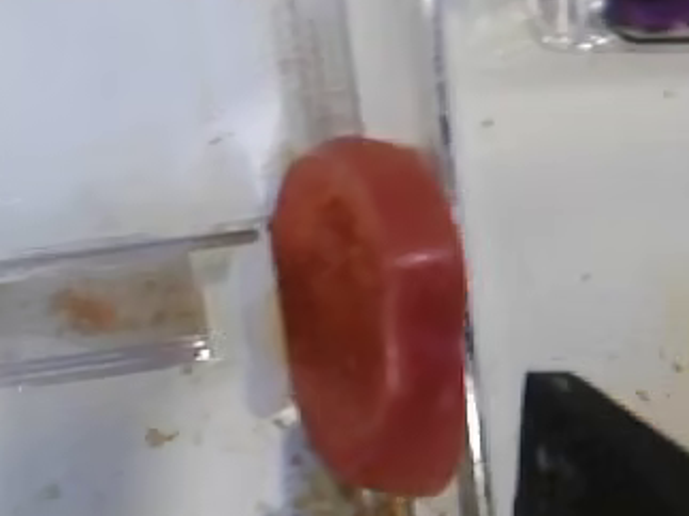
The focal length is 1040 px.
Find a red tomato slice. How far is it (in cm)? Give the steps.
Pixel: (370, 310)
Edges: (351, 138), (400, 495)
Apparent span = sqrt((400 - 351)**2 + (495 - 138)**2) = 360 px
Real span ~ 8.2 cm
Distance from the camera = focal length * real span / apparent span = 1040 * 8.2 / 360 = 23.7 cm
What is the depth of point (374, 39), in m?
0.278
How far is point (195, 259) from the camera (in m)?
0.282
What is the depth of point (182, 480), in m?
0.288
